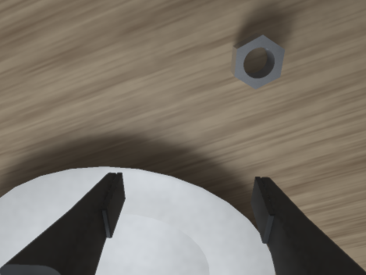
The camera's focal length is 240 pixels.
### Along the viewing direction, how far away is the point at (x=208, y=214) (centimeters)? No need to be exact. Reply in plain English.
The image puts the point at (x=208, y=214) at a depth of 18 centimeters.

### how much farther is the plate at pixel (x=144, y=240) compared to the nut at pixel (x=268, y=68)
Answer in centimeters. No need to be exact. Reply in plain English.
The difference in camera distance, the plate at pixel (x=144, y=240) minus the nut at pixel (x=268, y=68), is 8 centimeters.

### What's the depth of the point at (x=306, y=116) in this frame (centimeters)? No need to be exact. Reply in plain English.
From the viewpoint of this photo, the point at (x=306, y=116) is 15 centimeters away.

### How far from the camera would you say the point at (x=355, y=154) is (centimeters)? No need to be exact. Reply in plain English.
In camera coordinates, the point at (x=355, y=154) has a depth of 17 centimeters.

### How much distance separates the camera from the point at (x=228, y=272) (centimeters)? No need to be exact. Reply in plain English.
The depth at the point at (x=228, y=272) is 22 centimeters.

